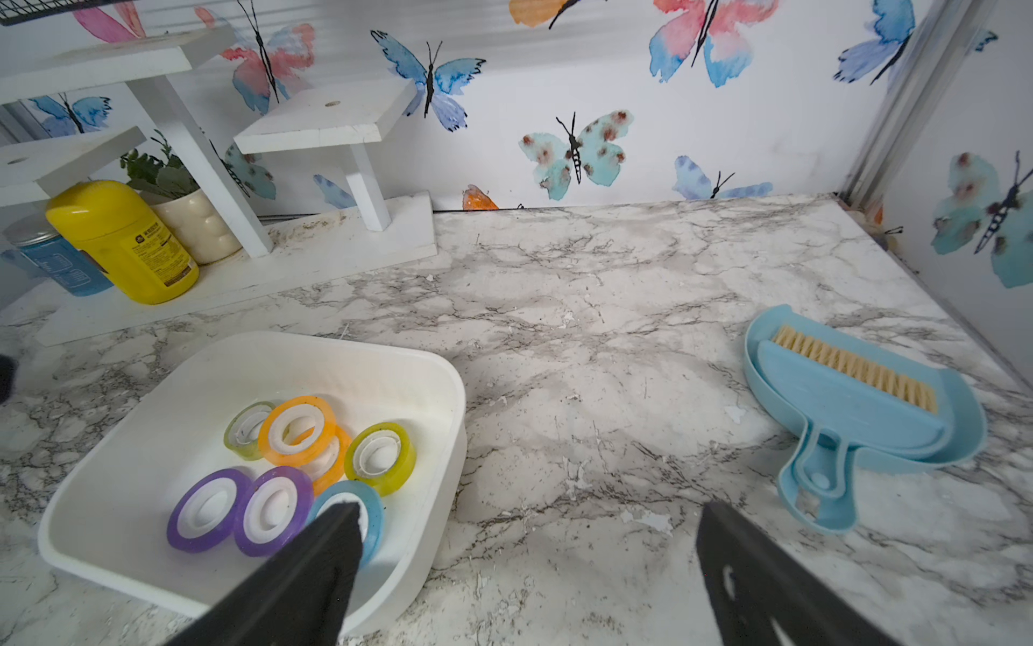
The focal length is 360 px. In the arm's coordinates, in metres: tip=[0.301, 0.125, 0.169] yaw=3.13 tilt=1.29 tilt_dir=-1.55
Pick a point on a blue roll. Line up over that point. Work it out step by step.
Blue roll: at (371, 523)
Where the gripper would land: (549, 639)
Error right in the picture ~ -0.114 m
Error up in the picture ~ 0.054 m
Picture right, in the arm's axes = (cos(yaw), sin(yaw)) = (cos(3.13), sin(3.13)) = (-1.000, 0.012)
Picture up, in the arm's axes = (-sin(yaw), cos(yaw)) = (-0.012, -1.000)
Move = error right * picture right + error up * picture up = -0.114 * (-1.000, 0.012) + 0.054 * (-0.012, -1.000) = (0.113, -0.055) m
Goal = tip + move = (0.301, 0.125) + (0.113, -0.055) = (0.414, 0.070) m
Distance to move = sqrt(0.113**2 + (-0.055)**2) = 0.126 m
Lined up before the move (within 0.02 m)? 0.126 >= 0.02, so no
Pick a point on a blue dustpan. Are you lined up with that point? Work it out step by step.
Blue dustpan: at (941, 378)
Where the gripper would land: (549, 639)
Error right in the picture ~ 0.309 m
Error up in the picture ~ 0.144 m
Picture right, in the arm's axes = (cos(yaw), sin(yaw)) = (cos(3.13), sin(3.13)) = (-1.000, 0.012)
Picture up, in the arm's axes = (-sin(yaw), cos(yaw)) = (-0.012, -1.000)
Move = error right * picture right + error up * picture up = 0.309 * (-1.000, 0.012) + 0.144 * (-0.012, -1.000) = (-0.311, -0.140) m
Goal = tip + move = (0.301, 0.125) + (-0.311, -0.140) = (-0.010, -0.015) m
Distance to move = sqrt((-0.311)**2 + (-0.140)**2) = 0.341 m
Lined up (within 0.02 m)? 0.341 >= 0.02, so no
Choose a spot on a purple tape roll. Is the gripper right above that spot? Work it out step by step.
Purple tape roll: at (202, 521)
Where the gripper would land: (549, 639)
Error right in the picture ~ -0.255 m
Error up in the picture ~ 0.064 m
Picture right, in the arm's axes = (cos(yaw), sin(yaw)) = (cos(3.13), sin(3.13)) = (-1.000, 0.012)
Picture up, in the arm's axes = (-sin(yaw), cos(yaw)) = (-0.012, -1.000)
Move = error right * picture right + error up * picture up = -0.255 * (-1.000, 0.012) + 0.064 * (-0.012, -1.000) = (0.254, -0.067) m
Goal = tip + move = (0.301, 0.125) + (0.254, -0.067) = (0.555, 0.058) m
Distance to move = sqrt(0.254**2 + (-0.067)**2) = 0.263 m
Lined up (within 0.02 m)? 0.263 >= 0.02, so no
